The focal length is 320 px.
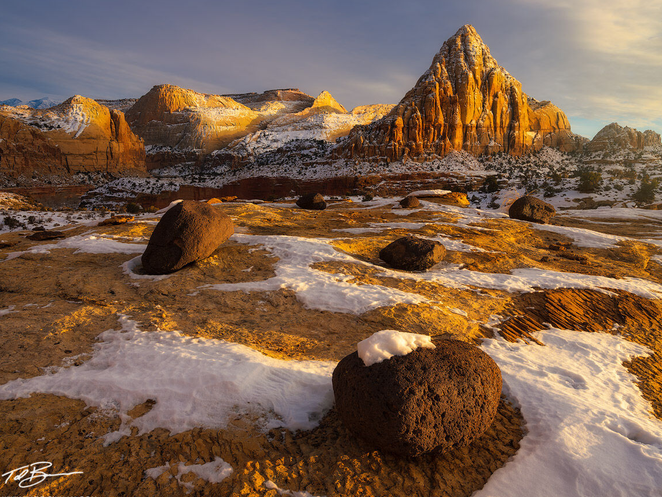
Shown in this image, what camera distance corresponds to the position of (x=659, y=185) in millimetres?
40780

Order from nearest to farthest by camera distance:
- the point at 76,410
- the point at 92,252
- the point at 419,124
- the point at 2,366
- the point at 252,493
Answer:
1. the point at 252,493
2. the point at 76,410
3. the point at 2,366
4. the point at 92,252
5. the point at 419,124

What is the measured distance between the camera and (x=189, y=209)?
11.2 m

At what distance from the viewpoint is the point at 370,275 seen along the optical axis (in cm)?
1084

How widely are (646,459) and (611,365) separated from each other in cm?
353

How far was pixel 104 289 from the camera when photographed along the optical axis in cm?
904

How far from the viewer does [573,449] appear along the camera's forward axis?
396cm

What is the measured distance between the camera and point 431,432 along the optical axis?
3.89m

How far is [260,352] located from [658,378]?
7.84m

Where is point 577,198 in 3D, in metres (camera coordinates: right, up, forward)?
(30.39, 6.13, 39.27)

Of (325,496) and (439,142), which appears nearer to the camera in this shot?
(325,496)

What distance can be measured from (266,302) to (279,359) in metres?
3.01

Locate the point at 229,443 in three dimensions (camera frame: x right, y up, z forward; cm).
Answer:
(-126, -244, 406)

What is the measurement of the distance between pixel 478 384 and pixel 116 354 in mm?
6133

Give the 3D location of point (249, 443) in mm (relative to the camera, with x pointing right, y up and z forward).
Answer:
(-1018, -2436, 4068)

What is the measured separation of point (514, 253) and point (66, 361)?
1567 centimetres

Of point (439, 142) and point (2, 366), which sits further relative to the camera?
point (439, 142)

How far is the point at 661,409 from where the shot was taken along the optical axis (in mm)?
5224

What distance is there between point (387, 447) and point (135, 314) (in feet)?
21.6

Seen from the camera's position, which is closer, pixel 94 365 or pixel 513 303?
pixel 94 365

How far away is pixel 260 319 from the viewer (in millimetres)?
7874

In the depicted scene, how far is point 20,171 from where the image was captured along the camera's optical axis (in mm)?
66790

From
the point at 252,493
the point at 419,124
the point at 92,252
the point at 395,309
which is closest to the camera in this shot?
the point at 252,493
